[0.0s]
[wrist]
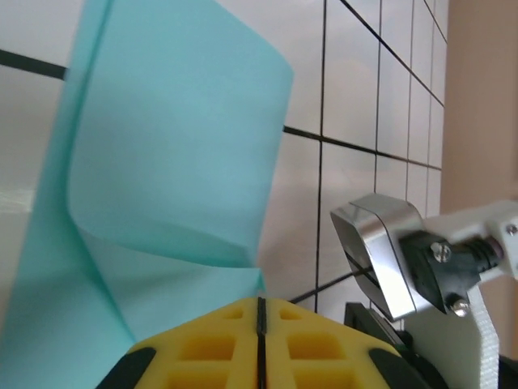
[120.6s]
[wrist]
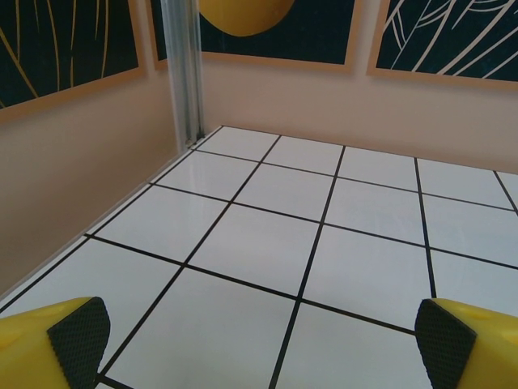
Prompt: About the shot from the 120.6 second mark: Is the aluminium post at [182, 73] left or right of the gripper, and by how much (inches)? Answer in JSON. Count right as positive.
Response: {"right_in": -4.5}

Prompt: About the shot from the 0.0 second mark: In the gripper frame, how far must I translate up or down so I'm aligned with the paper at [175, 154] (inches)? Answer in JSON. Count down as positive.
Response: {"down_in": -1.3}

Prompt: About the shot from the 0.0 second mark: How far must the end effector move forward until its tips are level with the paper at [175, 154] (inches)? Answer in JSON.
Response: {"result_in": 1.9}

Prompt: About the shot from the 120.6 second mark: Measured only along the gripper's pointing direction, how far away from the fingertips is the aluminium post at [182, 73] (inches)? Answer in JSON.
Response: {"result_in": 17.0}

